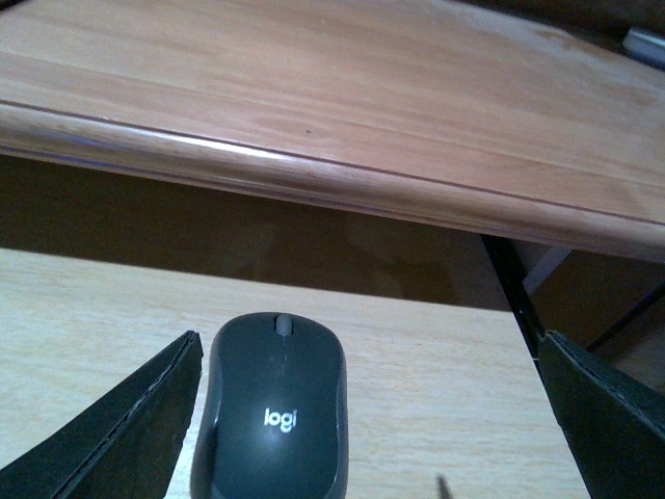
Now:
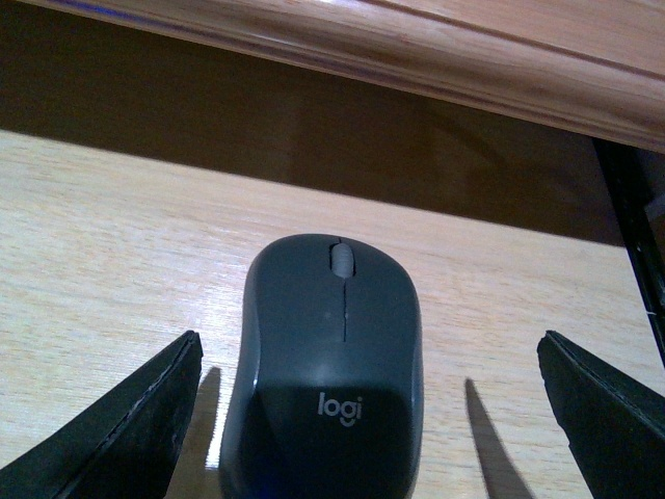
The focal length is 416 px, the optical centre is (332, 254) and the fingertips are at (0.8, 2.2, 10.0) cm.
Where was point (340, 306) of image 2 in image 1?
[281, 353]
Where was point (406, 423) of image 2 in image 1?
[332, 433]
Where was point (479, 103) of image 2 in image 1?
[372, 211]
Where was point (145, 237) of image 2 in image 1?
[132, 323]
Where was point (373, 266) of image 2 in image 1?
[307, 328]
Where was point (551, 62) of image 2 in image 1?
[407, 183]
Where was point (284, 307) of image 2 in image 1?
[239, 356]
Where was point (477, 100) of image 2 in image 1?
[369, 209]
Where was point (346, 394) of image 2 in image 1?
[285, 409]
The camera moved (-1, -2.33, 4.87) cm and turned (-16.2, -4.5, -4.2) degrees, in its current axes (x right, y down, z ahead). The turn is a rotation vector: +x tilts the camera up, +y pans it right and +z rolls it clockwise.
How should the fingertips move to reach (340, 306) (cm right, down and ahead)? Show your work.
Match in image 1: (281, 353)
Lens distortion: small
Corrected for the turn = (281, 353) rotated by (16.2, 4.5, 4.2) degrees = (312, 231)
Disparity in y = 231 − 306 = -75 px
Pixels from centre = 231 − 254 = -23 px
Depth = (focal length × move down − pixels from centre × move ahead) / disparity = (416 × (-2.33) − (-23) × 4.87) / (-75) = (-969.28 − (-112.01)) / (-75) = -857.27 / (-75) = 11.4 cm
Right of the camera = (x − centre x) × depth / focal length = (340 − 332) × 11.4 / 416 = 0.2 cm
Down from the camera = (y − centre y) × depth / focal length = (306 − 254) × 11.4 / 416 = 1.4 cm
From the fingertips = (right, down, depth) − fingertips = (0.2, 1.4, 11.4) − (0.8, 2.2, 10.0) = (-0.6, -0.8, 1.4) cm
Between the fingers? no
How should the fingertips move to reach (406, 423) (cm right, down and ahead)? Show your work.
Match in image 1: (332, 433)
Lens distortion: small
Corrected for the turn = (332, 433) rotated by (16.2, 4.5, 4.2) degrees = (356, 307)
Disparity in y = 307 − 423 = -116 px
Pixels from centre = 307 − 254 = 53 px
Depth = (focal length × move down − pixels from centre × move ahead) / disparity = (416 × (-2.33) − 53 × 4.87) / (-116) = (-969.28 − 258.11) / (-116) = -1227.39 / (-116) = 10.6 cm
Right of the camera = (x − centre x) × depth / focal length = (406 − 332) × 10.6 / 416 = 1.9 cm
Down from the camera = (y − centre y) × depth / focal length = (423 − 254) × 10.6 / 416 = 4.3 cm
From the fingertips = (right, down, depth) − fingertips = (1.9, 4.3, 10.6) − (0.8, 2.2, 10.0) = (1.1, 2.1, 0.6) cm
Between the fingers? no
